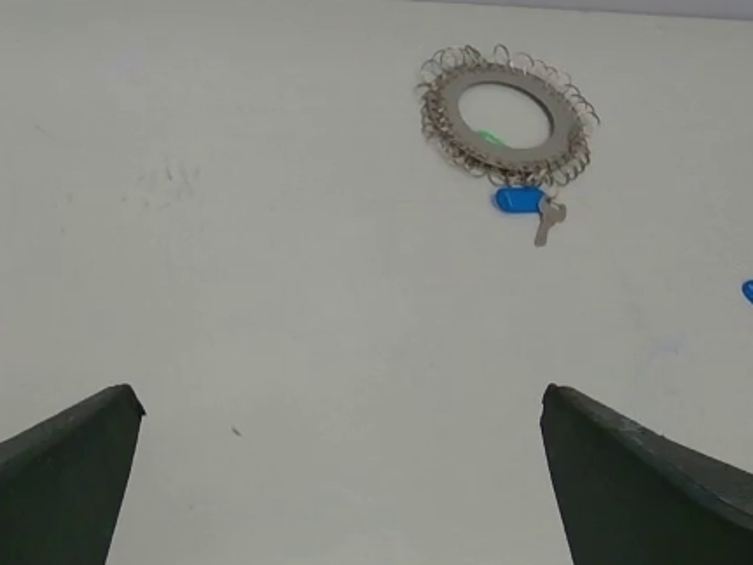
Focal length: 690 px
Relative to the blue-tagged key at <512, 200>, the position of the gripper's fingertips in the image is lower.
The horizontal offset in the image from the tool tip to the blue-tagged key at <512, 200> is 5.2 in to the right.
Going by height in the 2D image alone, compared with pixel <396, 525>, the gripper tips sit higher.
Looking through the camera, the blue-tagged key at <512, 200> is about 21.1 in away.
